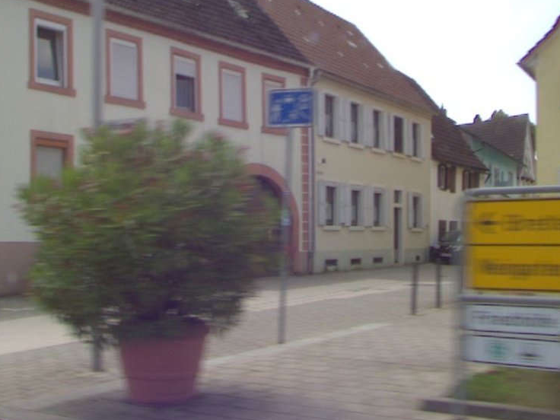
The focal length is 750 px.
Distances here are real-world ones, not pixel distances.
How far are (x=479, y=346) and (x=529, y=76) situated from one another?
74.0ft

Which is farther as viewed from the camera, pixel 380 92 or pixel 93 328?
pixel 380 92

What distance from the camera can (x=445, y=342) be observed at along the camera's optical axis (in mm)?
9692

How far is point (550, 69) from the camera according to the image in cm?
2396

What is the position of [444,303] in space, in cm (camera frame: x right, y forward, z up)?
(337, 1549, -186)

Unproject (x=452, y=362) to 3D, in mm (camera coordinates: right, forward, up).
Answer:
(1787, 7846, -1531)

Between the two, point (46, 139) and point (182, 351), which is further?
point (46, 139)

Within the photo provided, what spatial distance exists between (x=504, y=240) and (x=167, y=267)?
2263mm

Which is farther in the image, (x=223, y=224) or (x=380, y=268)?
(x=380, y=268)

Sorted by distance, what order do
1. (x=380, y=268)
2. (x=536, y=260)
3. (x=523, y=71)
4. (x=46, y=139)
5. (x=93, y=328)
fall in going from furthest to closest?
(x=380, y=268) > (x=523, y=71) > (x=46, y=139) > (x=93, y=328) > (x=536, y=260)

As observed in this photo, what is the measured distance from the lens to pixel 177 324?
17.7 feet

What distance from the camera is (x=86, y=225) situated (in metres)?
4.99

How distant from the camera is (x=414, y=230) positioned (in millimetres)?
33818

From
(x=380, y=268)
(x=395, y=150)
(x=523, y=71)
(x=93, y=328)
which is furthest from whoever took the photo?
(x=395, y=150)

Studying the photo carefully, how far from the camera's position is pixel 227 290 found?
17.5ft

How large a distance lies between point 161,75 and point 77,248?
1628cm

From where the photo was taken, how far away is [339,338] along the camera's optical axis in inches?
391

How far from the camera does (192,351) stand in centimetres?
552

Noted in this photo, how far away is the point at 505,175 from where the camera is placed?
54342 millimetres

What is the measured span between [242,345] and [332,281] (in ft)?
45.9

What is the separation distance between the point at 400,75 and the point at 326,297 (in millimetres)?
21406

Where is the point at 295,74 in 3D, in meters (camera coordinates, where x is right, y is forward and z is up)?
(0.51, 25.62, 4.44)

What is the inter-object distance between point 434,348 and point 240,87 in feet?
51.0
